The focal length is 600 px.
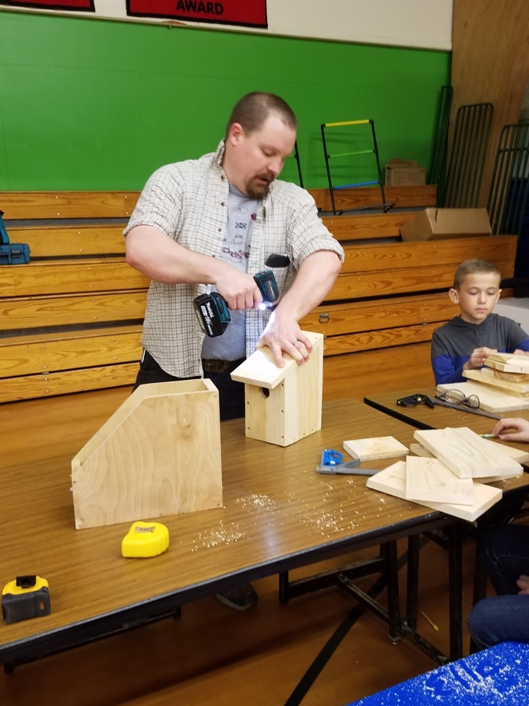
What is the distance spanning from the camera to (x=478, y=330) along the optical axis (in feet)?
8.20

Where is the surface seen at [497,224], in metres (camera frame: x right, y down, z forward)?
(2.60, -1.43, 6.69)

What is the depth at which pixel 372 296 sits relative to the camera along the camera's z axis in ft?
19.1

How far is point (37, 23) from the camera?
5.07m

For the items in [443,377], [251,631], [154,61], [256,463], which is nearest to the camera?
[256,463]

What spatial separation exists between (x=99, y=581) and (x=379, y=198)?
621 centimetres

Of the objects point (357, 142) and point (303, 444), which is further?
point (357, 142)

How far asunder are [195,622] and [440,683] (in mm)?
1230

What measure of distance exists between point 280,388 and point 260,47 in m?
5.47

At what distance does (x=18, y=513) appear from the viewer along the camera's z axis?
49.1 inches

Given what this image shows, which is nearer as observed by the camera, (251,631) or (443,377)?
(251,631)

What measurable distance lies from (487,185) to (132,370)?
468cm

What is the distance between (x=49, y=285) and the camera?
174 inches

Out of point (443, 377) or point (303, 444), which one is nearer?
point (303, 444)

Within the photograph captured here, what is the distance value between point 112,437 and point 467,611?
150cm

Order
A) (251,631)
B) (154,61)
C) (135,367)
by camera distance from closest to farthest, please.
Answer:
(251,631), (135,367), (154,61)

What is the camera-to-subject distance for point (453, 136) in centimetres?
715

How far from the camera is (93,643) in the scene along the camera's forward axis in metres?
1.92

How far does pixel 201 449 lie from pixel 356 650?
1048 mm

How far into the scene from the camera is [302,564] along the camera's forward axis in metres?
1.10

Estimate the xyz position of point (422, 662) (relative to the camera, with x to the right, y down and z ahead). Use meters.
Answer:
(0.48, 0.94, 1.81)

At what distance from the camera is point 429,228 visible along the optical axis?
232 inches

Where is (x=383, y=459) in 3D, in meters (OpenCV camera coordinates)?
(0.30, 0.27, 1.50)
